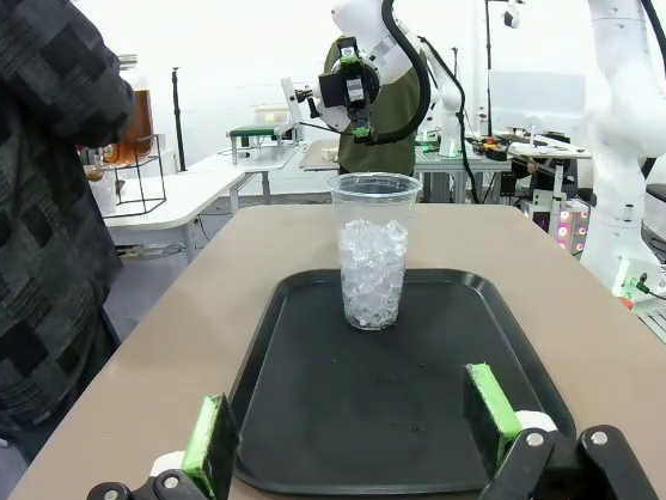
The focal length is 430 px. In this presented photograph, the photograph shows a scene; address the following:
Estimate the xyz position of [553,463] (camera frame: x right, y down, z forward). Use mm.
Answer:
(54, 52, 88)

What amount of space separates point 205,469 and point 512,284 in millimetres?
506

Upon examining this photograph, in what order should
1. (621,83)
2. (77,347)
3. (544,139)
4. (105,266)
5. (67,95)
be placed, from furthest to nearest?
1. (544,139)
2. (621,83)
3. (105,266)
4. (77,347)
5. (67,95)

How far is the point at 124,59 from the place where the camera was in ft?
2.739

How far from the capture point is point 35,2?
1.016 feet

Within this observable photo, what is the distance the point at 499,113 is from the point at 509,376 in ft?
8.043

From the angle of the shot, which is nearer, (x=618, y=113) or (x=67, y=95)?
(x=67, y=95)

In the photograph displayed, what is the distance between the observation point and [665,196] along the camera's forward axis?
2.127 m

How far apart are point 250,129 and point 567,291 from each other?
6.753 feet

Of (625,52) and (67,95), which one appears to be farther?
(625,52)

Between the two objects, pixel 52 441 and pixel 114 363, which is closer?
pixel 52 441

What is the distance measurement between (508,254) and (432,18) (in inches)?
119.86

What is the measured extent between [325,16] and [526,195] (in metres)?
2.132

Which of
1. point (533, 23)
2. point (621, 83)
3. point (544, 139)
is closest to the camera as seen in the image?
point (621, 83)

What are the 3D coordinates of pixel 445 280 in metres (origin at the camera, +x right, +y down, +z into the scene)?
(0.143, 0.039, 0.539)

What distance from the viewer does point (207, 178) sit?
123.8cm

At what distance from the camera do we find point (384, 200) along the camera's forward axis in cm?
37.2

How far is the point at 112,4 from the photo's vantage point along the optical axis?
3.302m

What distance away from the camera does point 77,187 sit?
0.469m

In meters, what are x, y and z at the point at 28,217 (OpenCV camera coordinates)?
(-0.319, -0.036, 0.375)

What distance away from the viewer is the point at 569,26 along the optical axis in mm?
2885

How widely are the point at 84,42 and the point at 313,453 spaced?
1.486 ft

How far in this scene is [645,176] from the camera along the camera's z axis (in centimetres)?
68.8
